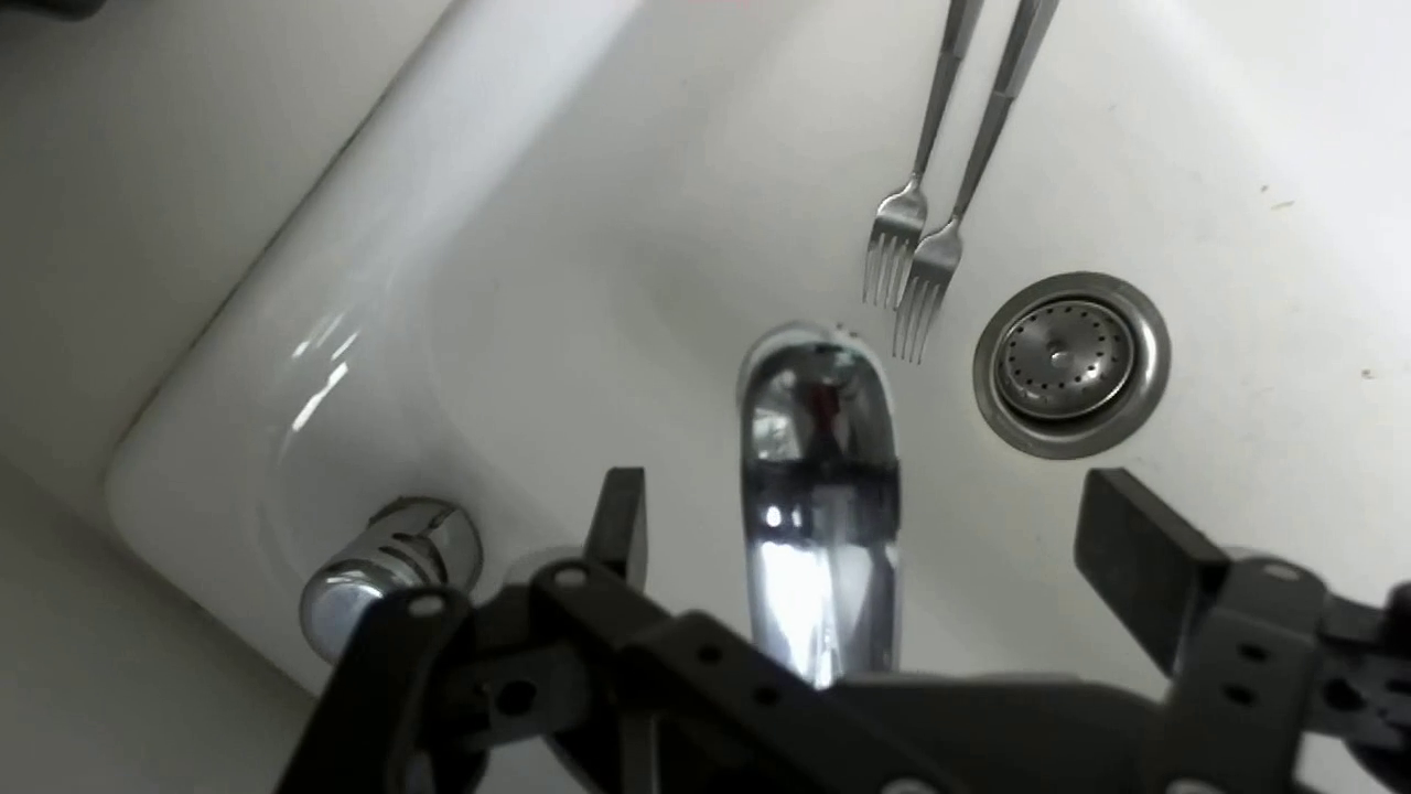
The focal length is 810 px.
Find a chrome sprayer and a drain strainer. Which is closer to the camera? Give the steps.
Chrome sprayer: pixel (391, 568), depth ≈ 26.0 cm
Drain strainer: pixel (1069, 364), depth ≈ 48.5 cm
Compare the depths: 26.0 < 48.5
Closer: chrome sprayer
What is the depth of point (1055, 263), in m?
0.464
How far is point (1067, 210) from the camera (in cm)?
45.5
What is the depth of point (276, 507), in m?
0.304
